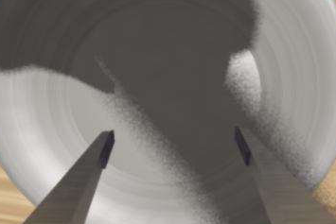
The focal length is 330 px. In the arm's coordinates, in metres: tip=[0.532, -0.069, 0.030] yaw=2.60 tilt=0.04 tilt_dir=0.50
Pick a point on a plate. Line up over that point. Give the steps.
Plate: pixel (164, 74)
Spot straight below the gripper: (175, 99)
Offset right in the image ≈ -0.006 m
Offset up in the image ≈ 0.013 m
Image right, in the arm's axes = (cos(yaw), sin(yaw)) = (cos(2.60), sin(2.60)) = (-0.857, 0.516)
Image up, in the arm's axes = (-sin(yaw), cos(yaw)) = (-0.516, -0.857)
Move = offset right × image right + offset up × image up = -0.006 × (-0.857, 0.516) + 0.013 × (-0.516, -0.857) = (-0.002, -0.014) m
Target = tip + move = (0.532, -0.069) + (-0.002, -0.014) = (0.530, -0.083) m
Length of the move = √((-0.002)² + (-0.014)²) = 0.014 m
Lined up before the move (within 0.02 m)? 0.014 < 0.02, so yes
